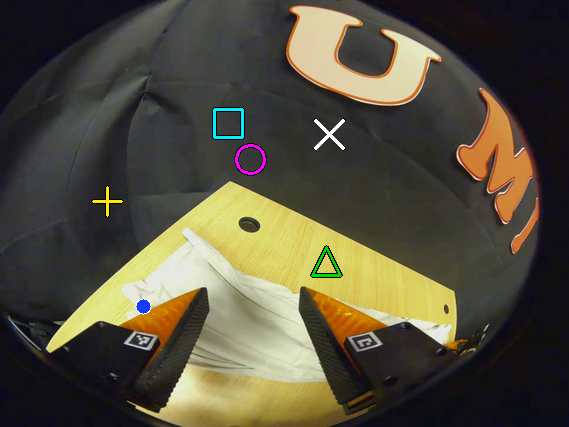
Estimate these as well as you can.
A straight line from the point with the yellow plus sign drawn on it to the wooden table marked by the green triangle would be 64.3 centimeters long.
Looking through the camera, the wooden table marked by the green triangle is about 48.5 centimeters away.
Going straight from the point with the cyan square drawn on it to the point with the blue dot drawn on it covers 50.3 centimeters.
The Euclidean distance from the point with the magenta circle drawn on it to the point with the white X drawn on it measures 22.6 centimeters.
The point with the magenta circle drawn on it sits 49.6 centimeters from the camera.
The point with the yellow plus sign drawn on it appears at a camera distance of 35.8 centimeters.
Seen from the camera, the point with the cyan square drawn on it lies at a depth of 42.4 centimeters.
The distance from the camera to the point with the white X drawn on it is 38.8 centimeters.
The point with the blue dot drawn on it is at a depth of 21.4 centimeters.
